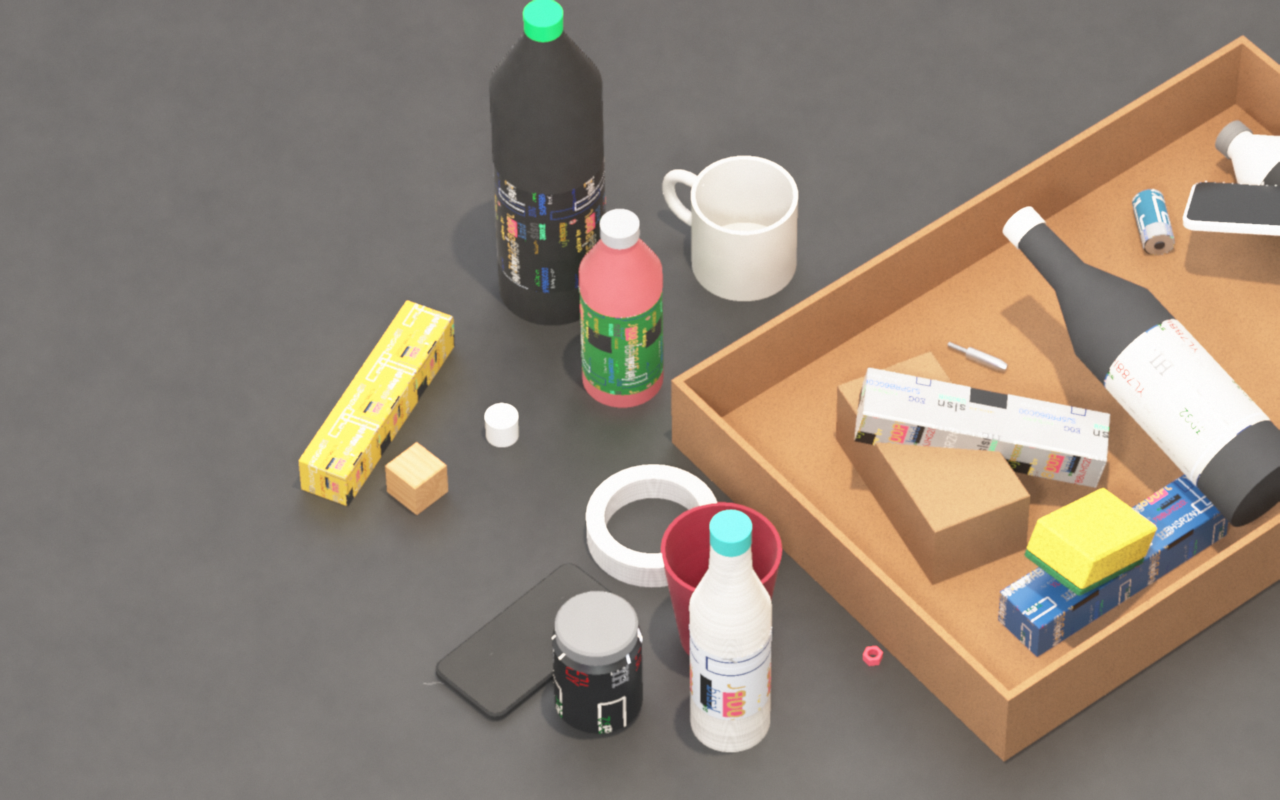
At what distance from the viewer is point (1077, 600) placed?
389.9cm

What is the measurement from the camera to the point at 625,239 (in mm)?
3958

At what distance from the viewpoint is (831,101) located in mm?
4298

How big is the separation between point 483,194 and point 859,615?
0.539m

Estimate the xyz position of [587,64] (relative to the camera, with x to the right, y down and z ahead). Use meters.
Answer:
(-0.041, -0.259, 3.975)

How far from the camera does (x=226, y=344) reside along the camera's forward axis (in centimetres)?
413.0

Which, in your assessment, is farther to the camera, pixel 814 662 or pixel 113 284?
pixel 113 284

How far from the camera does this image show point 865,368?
161.47 inches

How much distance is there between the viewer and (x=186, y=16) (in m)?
4.372

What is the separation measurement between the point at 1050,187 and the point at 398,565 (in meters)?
0.632

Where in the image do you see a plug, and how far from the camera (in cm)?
(981, 357), 409.6 cm

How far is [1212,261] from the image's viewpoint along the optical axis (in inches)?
164.23

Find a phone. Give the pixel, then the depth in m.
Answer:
(514,647), 3.916 m

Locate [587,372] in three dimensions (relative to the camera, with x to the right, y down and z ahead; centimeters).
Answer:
(-4.2, -2.2, 407.3)

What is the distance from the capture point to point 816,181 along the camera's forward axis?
4.238m

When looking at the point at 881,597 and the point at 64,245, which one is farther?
the point at 64,245

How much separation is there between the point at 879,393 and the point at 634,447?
0.218m

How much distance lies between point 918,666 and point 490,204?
0.596 m
